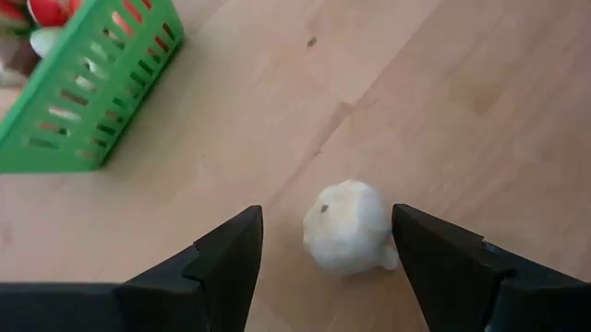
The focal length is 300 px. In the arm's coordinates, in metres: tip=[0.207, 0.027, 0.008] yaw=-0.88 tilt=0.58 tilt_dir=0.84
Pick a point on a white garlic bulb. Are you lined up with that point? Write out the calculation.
White garlic bulb: at (348, 226)
Spot straight below the gripper: (325, 221)
Gap right in the picture ≈ 0.009 m
Gap up in the picture ≈ -0.002 m
Picture right, in the arm's axes = (cos(yaw), sin(yaw)) = (cos(-0.88), sin(-0.88)) = (0.637, -0.771)
Picture up, in the arm's axes = (-sin(yaw), cos(yaw)) = (0.771, 0.637)
Move = gap right × picture right + gap up × picture up = 0.009 × (0.637, -0.771) + (-0.002) × (0.771, 0.637) = (0.004, -0.008) m
Goal = tip + move = (0.207, 0.027) + (0.004, -0.008) = (0.211, 0.019) m
Distance to move = √(0.004² + (-0.008)²) = 0.009 m
Lined up (within 0.02 m)? 0.009 < 0.02, so yes
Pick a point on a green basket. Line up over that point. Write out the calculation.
Green basket: at (88, 88)
Spot straight below the gripper: (325, 221)
Gap right in the picture ≈ -0.095 m
Gap up in the picture ≈ 0.054 m
Picture right, in the arm's axes = (cos(yaw), sin(yaw)) = (cos(-0.88), sin(-0.88)) = (0.637, -0.771)
Picture up, in the arm's axes = (-sin(yaw), cos(yaw)) = (0.771, 0.637)
Move = gap right × picture right + gap up × picture up = -0.095 × (0.637, -0.771) + 0.054 × (0.771, 0.637) = (-0.019, 0.108) m
Goal = tip + move = (0.207, 0.027) + (-0.019, 0.108) = (0.188, 0.135) m
Distance to move = √((-0.019)² + 0.108²) = 0.110 m
Already lined up (within 0.02 m)? 0.110 ≥ 0.02, so no
